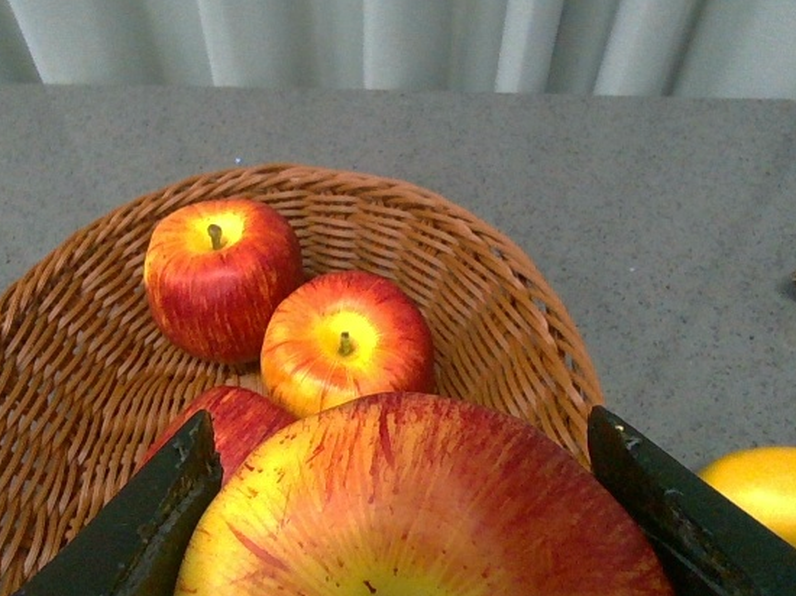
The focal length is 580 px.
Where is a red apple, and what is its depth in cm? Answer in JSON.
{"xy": [348, 337], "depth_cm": 20.8}
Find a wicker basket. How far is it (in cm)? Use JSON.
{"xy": [52, 397], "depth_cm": 24.6}
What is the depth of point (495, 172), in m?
0.398
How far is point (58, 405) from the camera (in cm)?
24.7
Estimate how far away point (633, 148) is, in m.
0.414
